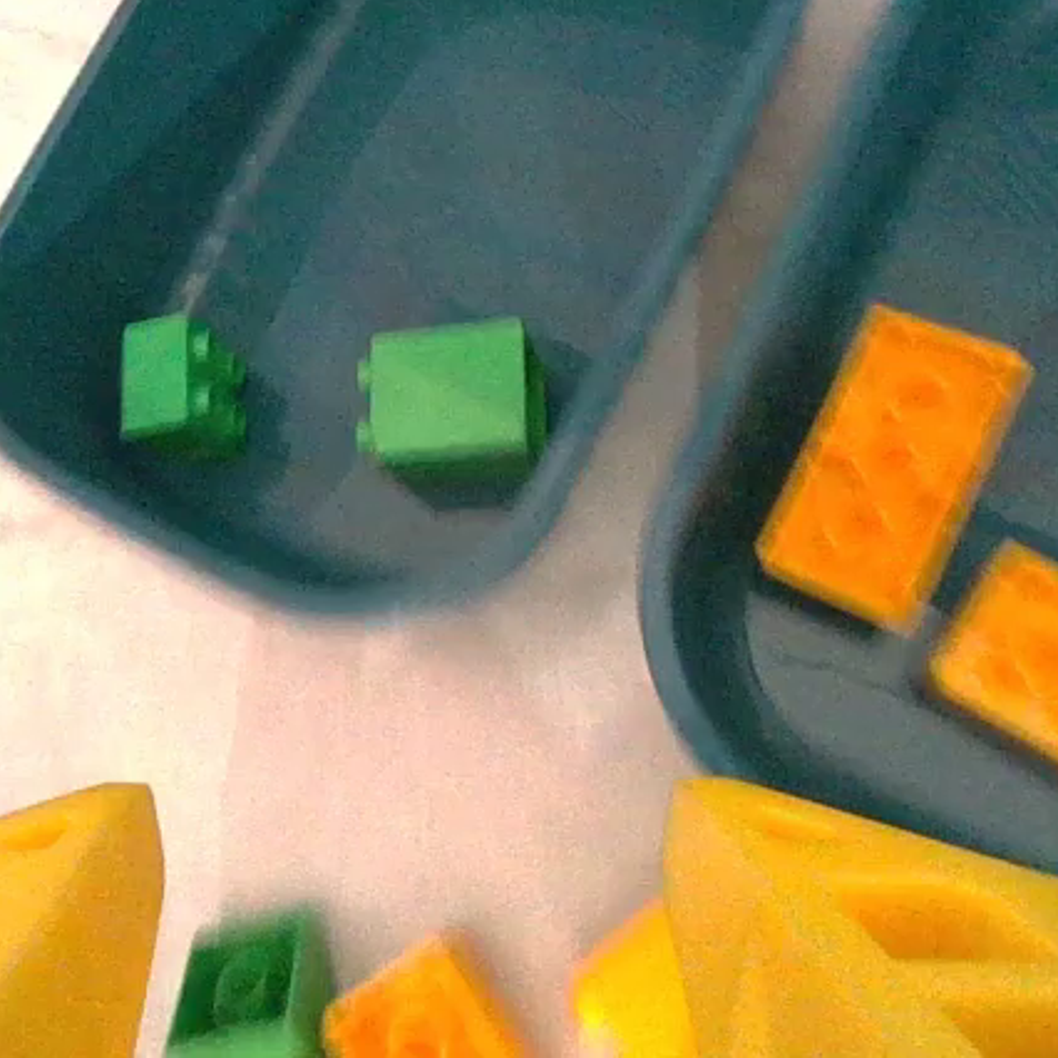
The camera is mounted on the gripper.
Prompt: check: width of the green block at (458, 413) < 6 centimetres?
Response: yes

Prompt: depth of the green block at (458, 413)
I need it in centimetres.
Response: 23.4 centimetres

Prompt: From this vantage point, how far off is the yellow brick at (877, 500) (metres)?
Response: 0.208 metres

